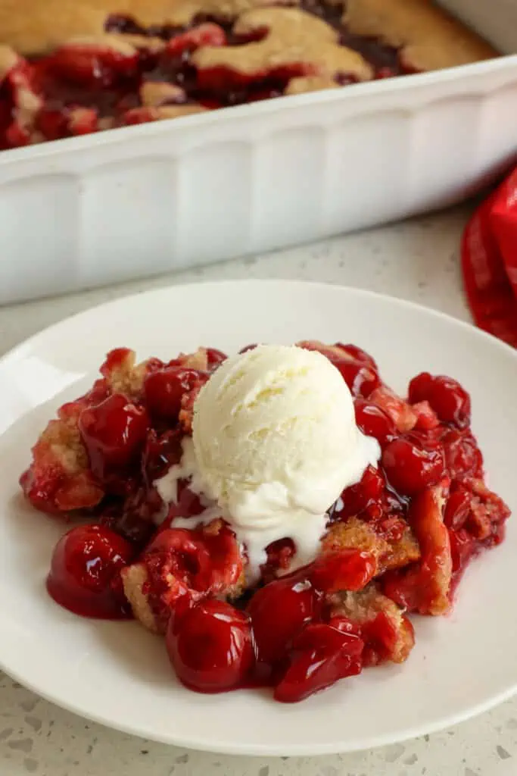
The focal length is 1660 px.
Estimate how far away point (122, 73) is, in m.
0.66
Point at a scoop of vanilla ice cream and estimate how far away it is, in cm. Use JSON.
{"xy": [277, 435], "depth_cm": 45.2}
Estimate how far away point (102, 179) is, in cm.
56.7
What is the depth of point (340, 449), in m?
0.46
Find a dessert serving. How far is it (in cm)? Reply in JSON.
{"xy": [264, 508], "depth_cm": 45.5}
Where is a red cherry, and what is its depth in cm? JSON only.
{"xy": [199, 558], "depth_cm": 45.0}
